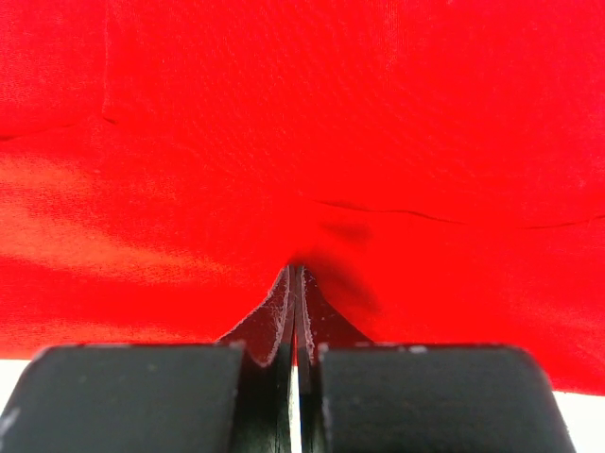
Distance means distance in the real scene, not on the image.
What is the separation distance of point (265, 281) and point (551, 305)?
11.5 cm

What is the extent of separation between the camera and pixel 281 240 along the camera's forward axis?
5.81 inches

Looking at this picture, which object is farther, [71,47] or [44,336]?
[44,336]

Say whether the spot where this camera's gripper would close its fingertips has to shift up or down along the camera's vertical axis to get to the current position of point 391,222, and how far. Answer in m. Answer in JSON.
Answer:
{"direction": "up", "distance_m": 0.023}

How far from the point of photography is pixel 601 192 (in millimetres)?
133

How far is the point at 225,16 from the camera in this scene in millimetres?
126

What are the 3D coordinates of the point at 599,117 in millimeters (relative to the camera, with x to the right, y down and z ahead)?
(104, -38, 127)

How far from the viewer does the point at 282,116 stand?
5.30 inches

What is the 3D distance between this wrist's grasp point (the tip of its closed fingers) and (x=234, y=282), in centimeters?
2.6

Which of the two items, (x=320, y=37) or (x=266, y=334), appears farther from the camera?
(x=320, y=37)

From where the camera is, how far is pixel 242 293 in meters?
0.15

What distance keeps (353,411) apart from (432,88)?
0.408 ft

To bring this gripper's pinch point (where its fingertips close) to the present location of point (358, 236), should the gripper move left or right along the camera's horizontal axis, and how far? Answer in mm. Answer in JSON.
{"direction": "right", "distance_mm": 25}

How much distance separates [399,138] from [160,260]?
10.7cm

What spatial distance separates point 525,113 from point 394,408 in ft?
0.44

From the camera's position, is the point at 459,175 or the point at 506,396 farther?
the point at 459,175

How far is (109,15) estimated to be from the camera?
0.423ft

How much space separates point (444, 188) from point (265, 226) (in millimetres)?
70

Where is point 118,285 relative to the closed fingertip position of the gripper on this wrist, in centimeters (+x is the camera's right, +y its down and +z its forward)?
(-7.6, 0.4, 0.8)

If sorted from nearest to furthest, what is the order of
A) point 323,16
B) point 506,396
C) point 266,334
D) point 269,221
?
point 506,396 → point 266,334 → point 323,16 → point 269,221

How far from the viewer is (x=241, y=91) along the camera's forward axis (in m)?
0.13

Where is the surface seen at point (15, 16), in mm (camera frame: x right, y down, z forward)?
(-102, -75, 131)

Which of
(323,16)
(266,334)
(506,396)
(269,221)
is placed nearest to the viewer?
(506,396)

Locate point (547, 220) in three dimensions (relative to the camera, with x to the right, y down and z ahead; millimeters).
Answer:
(94, -3, 139)

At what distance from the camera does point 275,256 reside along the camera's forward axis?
0.15m

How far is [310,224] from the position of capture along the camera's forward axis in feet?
0.48

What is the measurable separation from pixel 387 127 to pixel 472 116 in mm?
30
